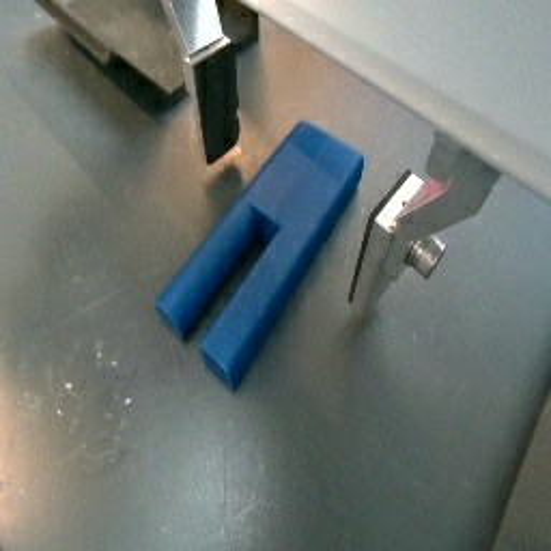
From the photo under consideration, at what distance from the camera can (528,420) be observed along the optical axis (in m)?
0.120

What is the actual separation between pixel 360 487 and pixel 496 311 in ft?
0.267

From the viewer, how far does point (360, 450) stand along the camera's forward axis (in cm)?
11.6

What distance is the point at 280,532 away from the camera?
10.6 centimetres

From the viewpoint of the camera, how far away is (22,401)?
0.124 metres

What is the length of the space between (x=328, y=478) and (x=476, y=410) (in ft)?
0.192

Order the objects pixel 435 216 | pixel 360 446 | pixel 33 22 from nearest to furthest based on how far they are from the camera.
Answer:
pixel 435 216
pixel 360 446
pixel 33 22

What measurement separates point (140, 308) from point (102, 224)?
43 mm

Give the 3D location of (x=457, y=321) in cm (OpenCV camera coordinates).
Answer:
(7.7, 1.4, 13.7)

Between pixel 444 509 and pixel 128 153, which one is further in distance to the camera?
pixel 128 153

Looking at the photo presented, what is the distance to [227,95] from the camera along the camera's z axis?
0.161m

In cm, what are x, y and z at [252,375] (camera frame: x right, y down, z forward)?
(-0.6, 2.9, 12.8)

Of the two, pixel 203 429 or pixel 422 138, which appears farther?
pixel 422 138

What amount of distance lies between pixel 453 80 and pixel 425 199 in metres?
0.037

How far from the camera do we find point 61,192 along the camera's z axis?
16.9cm

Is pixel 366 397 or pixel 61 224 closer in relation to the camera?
pixel 366 397

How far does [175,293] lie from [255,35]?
160 mm

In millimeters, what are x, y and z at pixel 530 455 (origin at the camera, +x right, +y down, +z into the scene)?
(84, 43, 107)

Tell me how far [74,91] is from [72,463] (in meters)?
0.170

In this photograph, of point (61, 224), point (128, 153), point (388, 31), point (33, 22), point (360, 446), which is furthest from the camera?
point (33, 22)

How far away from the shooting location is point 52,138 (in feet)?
0.613

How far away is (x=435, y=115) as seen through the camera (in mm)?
67

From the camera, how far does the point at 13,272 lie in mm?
149
